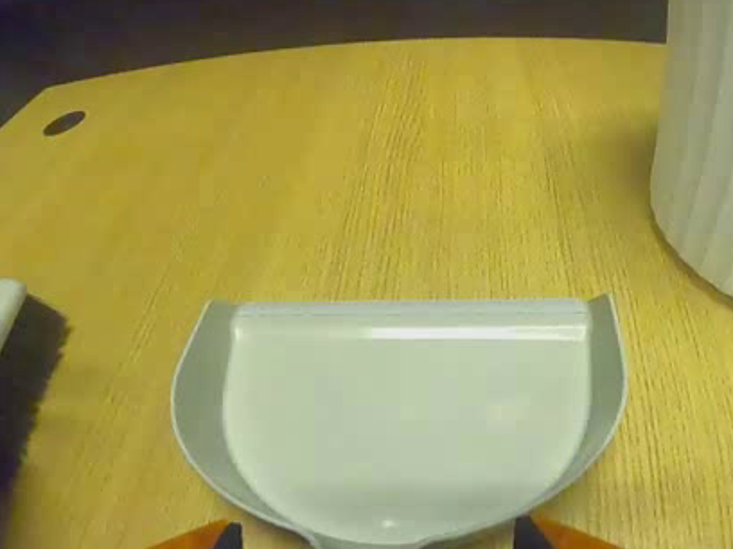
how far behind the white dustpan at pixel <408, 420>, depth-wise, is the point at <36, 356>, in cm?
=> approx. 5.3 cm
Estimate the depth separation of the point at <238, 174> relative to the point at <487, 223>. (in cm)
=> approx. 7.0 cm
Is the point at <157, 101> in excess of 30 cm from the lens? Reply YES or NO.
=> YES
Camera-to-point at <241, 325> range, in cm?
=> approx. 25.9 cm
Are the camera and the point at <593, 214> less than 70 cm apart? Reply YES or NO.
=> YES
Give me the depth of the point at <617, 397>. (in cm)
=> approx. 19.7 cm
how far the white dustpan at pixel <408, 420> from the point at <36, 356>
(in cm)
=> approx. 19.7 cm
